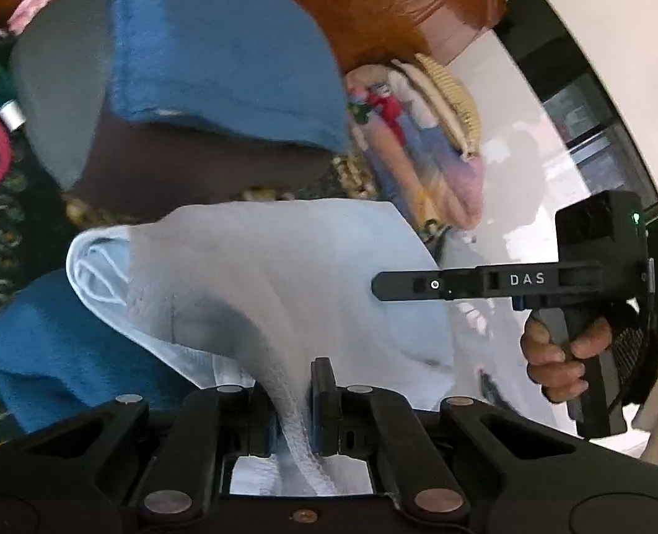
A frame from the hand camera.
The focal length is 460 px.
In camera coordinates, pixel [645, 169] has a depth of 61.9 in.
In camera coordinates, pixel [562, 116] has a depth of 64.7 in.
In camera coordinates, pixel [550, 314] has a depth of 11.4 in.
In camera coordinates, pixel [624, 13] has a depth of 56.0 in.
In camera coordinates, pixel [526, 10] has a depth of 62.0 in.
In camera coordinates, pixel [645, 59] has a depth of 56.9 in.
